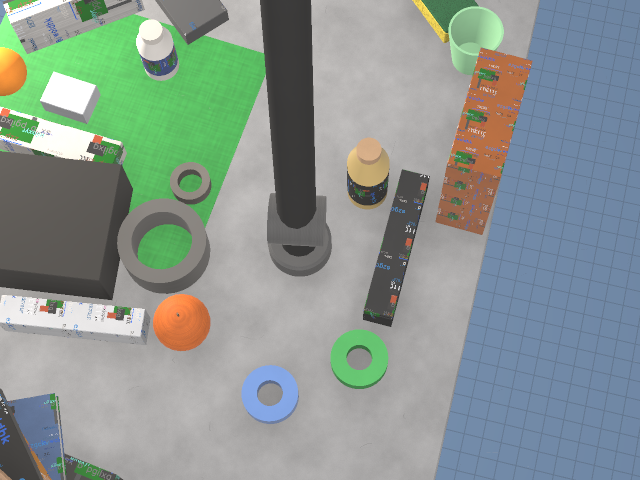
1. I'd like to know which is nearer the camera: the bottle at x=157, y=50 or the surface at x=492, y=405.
the bottle at x=157, y=50
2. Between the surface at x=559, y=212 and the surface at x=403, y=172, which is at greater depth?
the surface at x=559, y=212
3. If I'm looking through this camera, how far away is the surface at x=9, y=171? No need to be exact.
1.5 metres
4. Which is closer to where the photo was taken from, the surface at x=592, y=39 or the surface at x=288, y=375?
the surface at x=288, y=375
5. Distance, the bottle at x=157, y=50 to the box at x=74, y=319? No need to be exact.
0.4 metres
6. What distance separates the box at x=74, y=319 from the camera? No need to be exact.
1.5 metres
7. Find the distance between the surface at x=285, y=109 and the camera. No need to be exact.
1.2 metres
